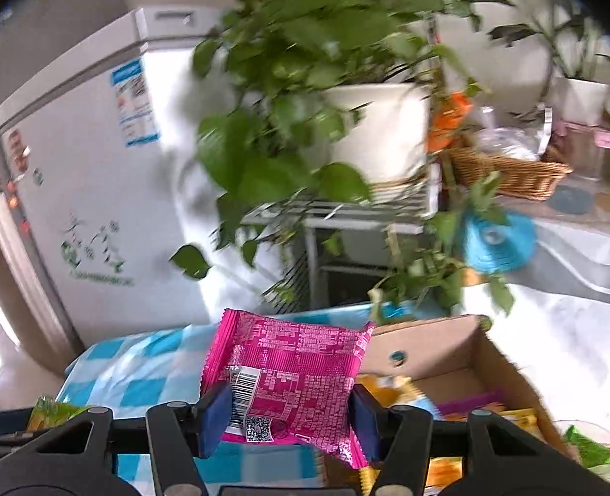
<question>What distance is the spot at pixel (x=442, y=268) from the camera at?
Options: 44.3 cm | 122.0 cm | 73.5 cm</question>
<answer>44.3 cm</answer>
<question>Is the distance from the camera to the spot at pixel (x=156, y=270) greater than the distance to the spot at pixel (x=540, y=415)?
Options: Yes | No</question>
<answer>Yes</answer>
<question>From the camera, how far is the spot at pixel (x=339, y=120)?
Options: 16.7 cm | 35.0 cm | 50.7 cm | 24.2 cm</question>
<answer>35.0 cm</answer>
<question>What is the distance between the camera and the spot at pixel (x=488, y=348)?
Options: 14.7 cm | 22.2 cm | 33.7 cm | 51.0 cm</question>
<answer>33.7 cm</answer>
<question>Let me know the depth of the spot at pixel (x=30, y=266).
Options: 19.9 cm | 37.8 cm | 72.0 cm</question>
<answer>72.0 cm</answer>
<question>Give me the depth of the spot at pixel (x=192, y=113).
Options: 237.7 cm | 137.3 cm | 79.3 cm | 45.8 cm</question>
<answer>45.8 cm</answer>
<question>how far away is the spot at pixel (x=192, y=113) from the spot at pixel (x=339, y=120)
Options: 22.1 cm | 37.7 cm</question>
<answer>22.1 cm</answer>
